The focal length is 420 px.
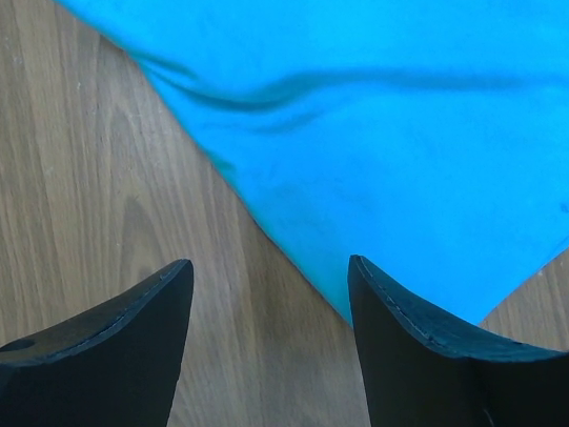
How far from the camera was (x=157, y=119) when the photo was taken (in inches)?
8.10

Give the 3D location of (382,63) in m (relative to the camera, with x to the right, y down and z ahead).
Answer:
(0.046, -0.071, 0.195)

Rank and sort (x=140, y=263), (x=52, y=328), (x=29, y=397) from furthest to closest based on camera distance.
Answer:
1. (x=140, y=263)
2. (x=52, y=328)
3. (x=29, y=397)

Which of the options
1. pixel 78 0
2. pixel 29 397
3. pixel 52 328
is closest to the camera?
pixel 29 397

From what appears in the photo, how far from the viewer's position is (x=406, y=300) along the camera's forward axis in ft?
0.33

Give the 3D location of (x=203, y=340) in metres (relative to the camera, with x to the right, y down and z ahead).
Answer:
(-0.040, 0.062, 0.204)

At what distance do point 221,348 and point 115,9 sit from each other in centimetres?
16.3

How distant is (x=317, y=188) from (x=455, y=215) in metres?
0.07

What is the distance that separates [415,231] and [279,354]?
8.8 centimetres

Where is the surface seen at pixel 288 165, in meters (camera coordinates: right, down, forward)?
(0.002, -0.023, 0.197)

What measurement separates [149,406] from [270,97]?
140mm

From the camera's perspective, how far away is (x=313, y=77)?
193 millimetres

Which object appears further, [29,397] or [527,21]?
[527,21]

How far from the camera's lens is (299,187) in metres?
0.20

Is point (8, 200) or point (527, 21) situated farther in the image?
point (8, 200)

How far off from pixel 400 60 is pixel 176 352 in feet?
0.52

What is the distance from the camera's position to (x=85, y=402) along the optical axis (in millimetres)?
70

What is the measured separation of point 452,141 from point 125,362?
16.8 centimetres

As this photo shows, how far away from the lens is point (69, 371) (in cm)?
6.5

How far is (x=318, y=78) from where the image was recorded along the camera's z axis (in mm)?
193

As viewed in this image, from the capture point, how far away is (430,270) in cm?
19.5

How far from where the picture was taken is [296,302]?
201 mm

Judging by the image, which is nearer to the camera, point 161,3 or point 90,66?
point 161,3
